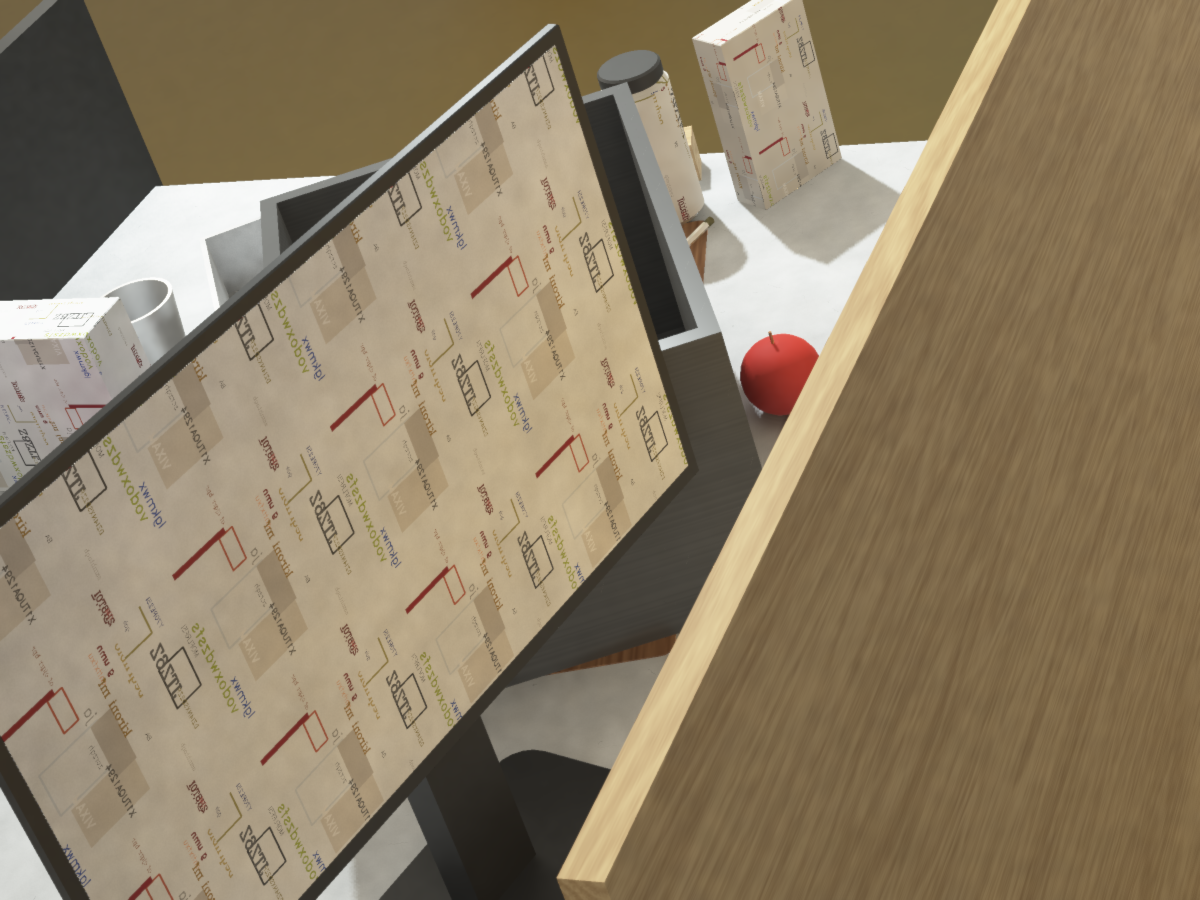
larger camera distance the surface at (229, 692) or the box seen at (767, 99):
The box seen at (767, 99)
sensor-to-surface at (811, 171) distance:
2.2 m
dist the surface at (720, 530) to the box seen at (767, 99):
0.6 m
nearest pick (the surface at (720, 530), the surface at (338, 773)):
The surface at (338, 773)
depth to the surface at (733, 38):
2.1 m
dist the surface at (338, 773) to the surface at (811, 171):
1.0 m
